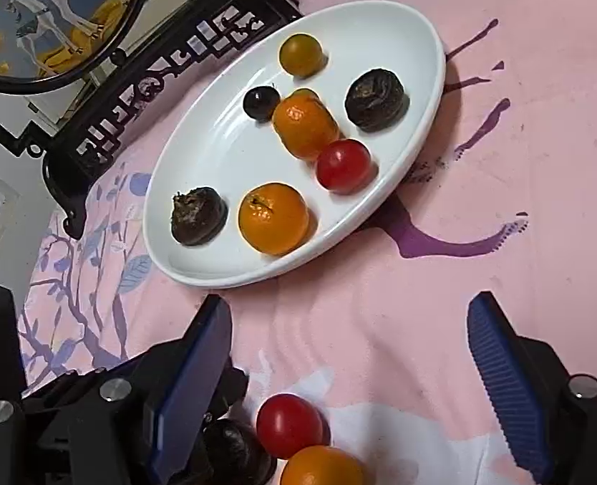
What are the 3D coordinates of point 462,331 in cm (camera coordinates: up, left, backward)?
(-4.1, -7.1, -18.3)

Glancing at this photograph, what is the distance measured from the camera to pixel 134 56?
450mm

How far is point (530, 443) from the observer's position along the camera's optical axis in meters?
0.070

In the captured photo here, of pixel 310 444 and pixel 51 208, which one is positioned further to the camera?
pixel 51 208

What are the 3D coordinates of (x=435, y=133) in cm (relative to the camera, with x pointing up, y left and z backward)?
(6.4, -8.1, -24.5)

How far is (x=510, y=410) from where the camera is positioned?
0.084 m

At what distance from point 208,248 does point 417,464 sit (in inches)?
8.01

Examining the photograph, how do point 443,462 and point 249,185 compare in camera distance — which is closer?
point 443,462

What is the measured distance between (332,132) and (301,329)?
11.8 cm

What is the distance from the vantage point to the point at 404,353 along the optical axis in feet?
0.643

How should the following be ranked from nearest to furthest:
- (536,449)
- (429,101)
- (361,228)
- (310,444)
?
(536,449) → (310,444) → (429,101) → (361,228)

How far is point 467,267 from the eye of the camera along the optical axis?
0.197 metres

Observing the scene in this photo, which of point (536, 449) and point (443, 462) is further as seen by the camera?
point (443, 462)

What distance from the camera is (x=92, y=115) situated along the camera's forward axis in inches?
19.40

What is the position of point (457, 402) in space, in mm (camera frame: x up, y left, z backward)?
(-69, -65, -170)

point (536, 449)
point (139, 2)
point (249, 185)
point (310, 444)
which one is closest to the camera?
point (536, 449)

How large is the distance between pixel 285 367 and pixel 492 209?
13.5cm

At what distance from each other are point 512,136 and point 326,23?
0.209 metres

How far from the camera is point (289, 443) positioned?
7.23 inches

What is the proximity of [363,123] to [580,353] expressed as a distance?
0.183 metres

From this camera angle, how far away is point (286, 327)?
0.803 feet

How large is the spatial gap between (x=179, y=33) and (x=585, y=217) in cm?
44.3

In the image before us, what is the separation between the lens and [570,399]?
6.9 cm
